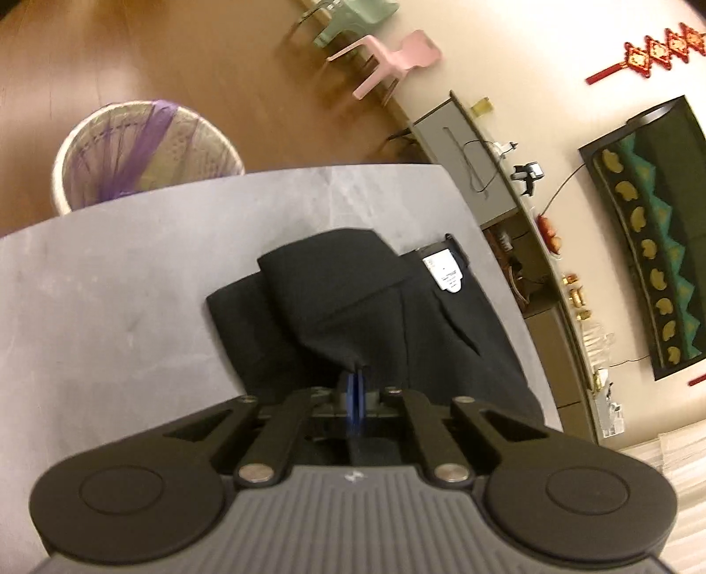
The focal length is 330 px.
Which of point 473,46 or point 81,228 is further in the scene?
point 473,46

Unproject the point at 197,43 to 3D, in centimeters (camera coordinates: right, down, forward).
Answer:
(-59.3, -97.6, 85.6)

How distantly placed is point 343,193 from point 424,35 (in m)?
1.91

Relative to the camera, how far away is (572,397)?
1.36 meters

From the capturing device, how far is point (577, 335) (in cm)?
134.5

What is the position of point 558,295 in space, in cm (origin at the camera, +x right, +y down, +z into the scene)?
(95.4, -3.3, 134.3)

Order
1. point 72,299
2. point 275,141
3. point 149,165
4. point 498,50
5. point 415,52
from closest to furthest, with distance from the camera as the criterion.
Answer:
point 72,299, point 149,165, point 275,141, point 498,50, point 415,52

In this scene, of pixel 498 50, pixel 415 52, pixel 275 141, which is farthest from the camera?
pixel 415 52

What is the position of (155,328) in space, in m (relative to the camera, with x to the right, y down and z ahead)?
(-0.092, 0.012, 0.134)

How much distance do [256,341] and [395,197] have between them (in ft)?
0.82

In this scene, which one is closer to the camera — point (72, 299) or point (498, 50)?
point (72, 299)

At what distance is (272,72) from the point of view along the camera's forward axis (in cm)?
111.3

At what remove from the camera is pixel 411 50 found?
1514 millimetres

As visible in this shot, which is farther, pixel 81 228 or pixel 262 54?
pixel 262 54

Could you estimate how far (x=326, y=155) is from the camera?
114.9 centimetres

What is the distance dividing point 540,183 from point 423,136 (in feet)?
2.16

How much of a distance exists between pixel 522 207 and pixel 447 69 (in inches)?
37.19

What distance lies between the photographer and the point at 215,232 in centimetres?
17.6

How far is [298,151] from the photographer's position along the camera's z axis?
103.9cm

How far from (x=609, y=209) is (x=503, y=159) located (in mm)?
602

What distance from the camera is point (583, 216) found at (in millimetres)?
1368

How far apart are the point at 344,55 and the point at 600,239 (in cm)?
186.9

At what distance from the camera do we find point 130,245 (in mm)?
135
